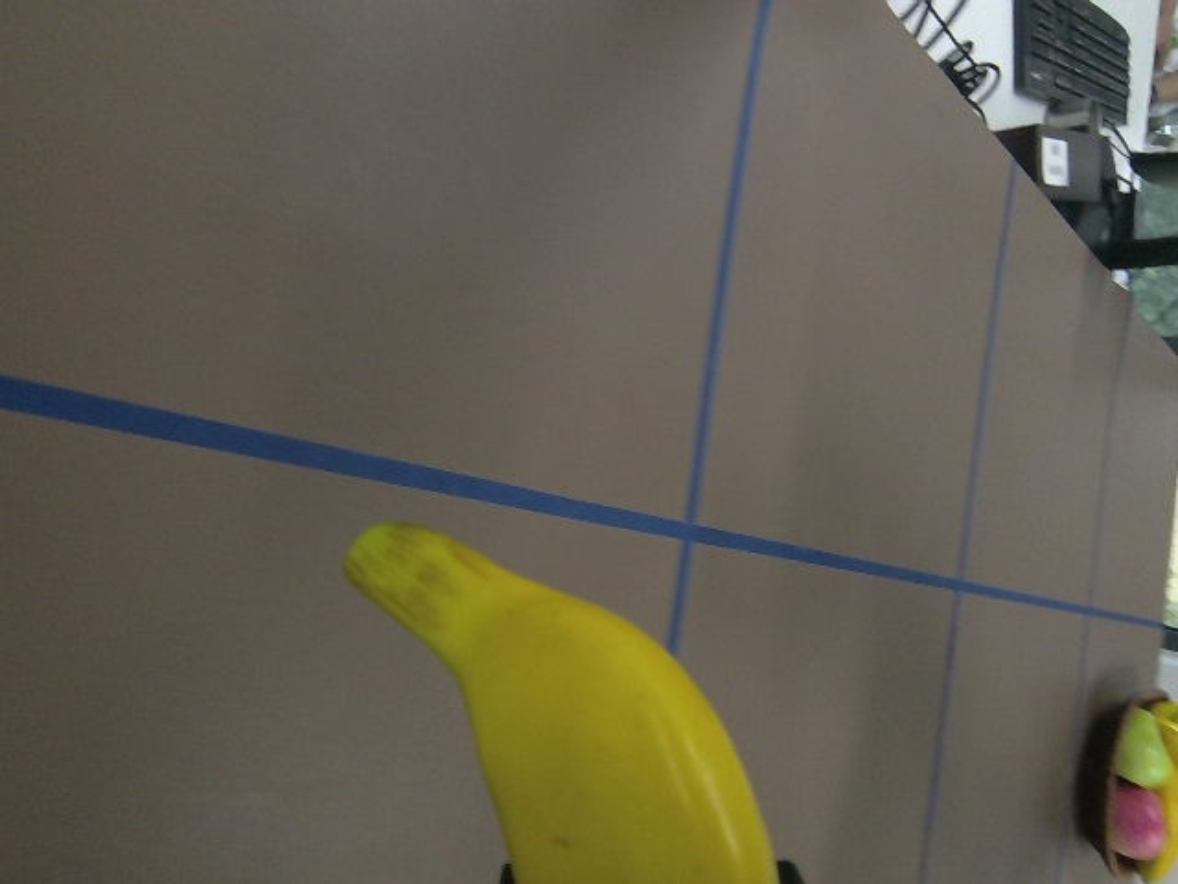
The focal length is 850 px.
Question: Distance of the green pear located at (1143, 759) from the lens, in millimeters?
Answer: 1011 mm or so.

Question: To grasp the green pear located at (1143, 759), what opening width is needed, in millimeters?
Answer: That'd be about 55 mm.

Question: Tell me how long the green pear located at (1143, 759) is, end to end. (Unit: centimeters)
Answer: 9.3 cm, roughly.

